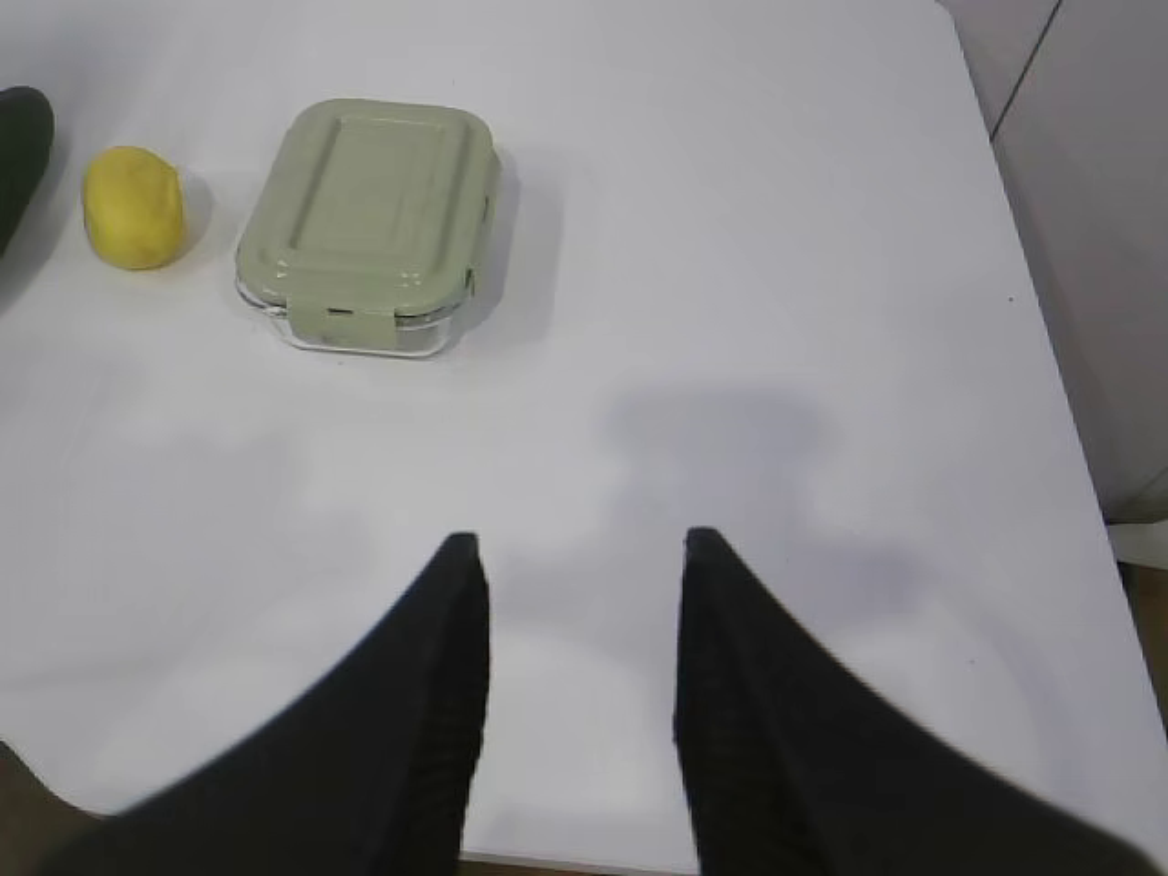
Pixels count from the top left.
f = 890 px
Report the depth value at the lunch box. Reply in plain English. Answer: Roughly 41.2 centimeters from the viewpoint.
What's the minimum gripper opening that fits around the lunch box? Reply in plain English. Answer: 10.7 centimeters wide.
